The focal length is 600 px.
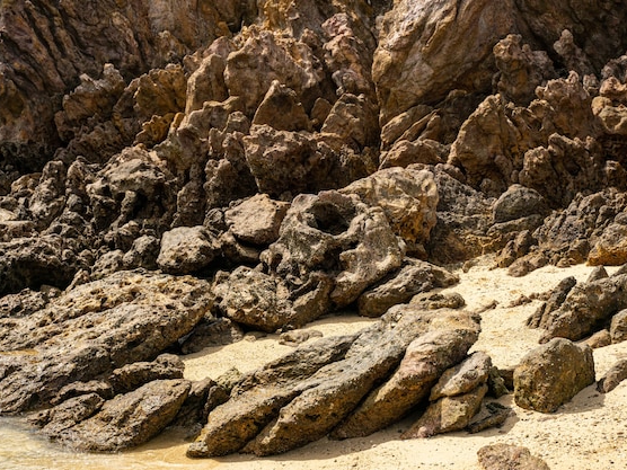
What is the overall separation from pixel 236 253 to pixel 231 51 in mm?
20584

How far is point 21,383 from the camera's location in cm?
1805

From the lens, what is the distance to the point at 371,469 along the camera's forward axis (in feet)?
37.6

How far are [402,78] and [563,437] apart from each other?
28.4 meters

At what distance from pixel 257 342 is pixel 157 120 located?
84.9ft

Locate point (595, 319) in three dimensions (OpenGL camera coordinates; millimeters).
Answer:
(7657, -2292, -16259)

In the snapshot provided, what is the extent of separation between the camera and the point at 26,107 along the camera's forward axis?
4537 cm

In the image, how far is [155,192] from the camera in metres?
33.9

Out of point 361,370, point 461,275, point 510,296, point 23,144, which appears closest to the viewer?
point 361,370

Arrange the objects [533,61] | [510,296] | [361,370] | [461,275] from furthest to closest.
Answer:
[533,61]
[461,275]
[510,296]
[361,370]

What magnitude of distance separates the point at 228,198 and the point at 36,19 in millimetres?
26363

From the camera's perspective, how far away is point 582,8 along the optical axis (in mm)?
34733

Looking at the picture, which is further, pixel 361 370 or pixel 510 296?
pixel 510 296

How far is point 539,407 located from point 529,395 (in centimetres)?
33

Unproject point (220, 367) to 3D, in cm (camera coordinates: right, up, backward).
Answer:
(-299, -428, -1941)

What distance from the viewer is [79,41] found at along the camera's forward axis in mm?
48149

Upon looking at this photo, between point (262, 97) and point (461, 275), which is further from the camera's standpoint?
point (262, 97)

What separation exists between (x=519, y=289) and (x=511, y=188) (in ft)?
26.0

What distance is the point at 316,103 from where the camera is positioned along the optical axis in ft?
127

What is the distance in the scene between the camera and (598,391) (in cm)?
1250

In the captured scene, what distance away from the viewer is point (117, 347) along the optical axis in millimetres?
19557

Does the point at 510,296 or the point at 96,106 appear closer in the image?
the point at 510,296

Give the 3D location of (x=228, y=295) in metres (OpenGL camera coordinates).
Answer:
(-3.32, -2.38, -23.57)
